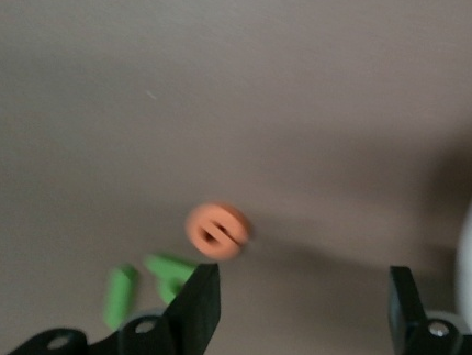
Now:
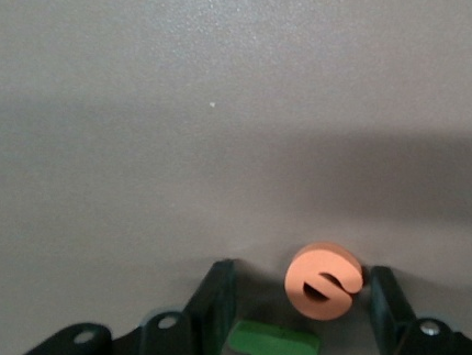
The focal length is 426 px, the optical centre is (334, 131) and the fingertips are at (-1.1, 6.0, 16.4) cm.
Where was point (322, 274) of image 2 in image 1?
[215, 224]
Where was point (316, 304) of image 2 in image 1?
[210, 245]
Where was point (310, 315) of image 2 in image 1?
[203, 252]
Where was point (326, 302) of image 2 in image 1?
[218, 246]
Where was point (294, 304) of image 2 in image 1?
[191, 241]
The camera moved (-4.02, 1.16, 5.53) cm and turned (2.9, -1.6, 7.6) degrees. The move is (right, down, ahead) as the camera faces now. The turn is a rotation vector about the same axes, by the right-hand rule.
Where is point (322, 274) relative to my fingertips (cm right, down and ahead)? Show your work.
In image 1: (215, 224)
Lens distortion: small
With the camera's turn undone = (215, 224) rotated by (-2.9, 1.6, -7.6) degrees = (241, 260)
Shift in x = 241 - 322 = -81 px
Pixels from centre = 241 - 334 = -93 px
Depth = (focal length * move right - pixels from centre * move ahead) / shift = (426 * (-4.02) - (-93) * 5.53) / (-81) = (-1712.52 - (-514.29)) / (-81) = -1198.23 / (-81) = 14.8 cm
Right of the camera = (x - centre x) * depth / focal length = (322 - 334) * 14.8 / 426 = -0.4 cm
Down from the camera = (y - centre y) * depth / focal length = (274 - 131) * 14.8 / 426 = 5.0 cm
From the fingertips = (right, down, depth) - fingertips = (-0.4, 5.0, 14.8) - (-1.1, 6.0, 16.4) = (0.7, -1.0, -1.6) cm
Would closing now pinch that exact spot? maybe
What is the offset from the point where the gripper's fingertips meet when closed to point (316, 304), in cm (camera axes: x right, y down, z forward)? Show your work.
In image 1: (210, 245)
Lens distortion: small
With the camera's turn undone = (210, 245) rotated by (-2.9, 1.6, -7.6) degrees = (239, 282)
Shift in x = 239 - 316 = -77 px
Pixels from centre = 239 - 334 = -95 px
Depth = (focal length * move right - pixels from centre * move ahead) / shift = (426 * (-4.02) - (-95) * 5.53) / (-77) = (-1712.52 - (-525.35)) / (-77) = -1187.17 / (-77) = 15.4 cm
Right of the camera = (x - centre x) * depth / focal length = (316 - 334) * 15.4 / 426 = -0.7 cm
Down from the camera = (y - centre y) * depth / focal length = (304 - 131) * 15.4 / 426 = 6.3 cm
From the fingertips = (right, down, depth) - fingertips = (-0.7, 6.3, 15.4) - (-1.1, 6.0, 16.4) = (0.4, 0.3, -1.0) cm
Would closing now pinch that exact spot? yes
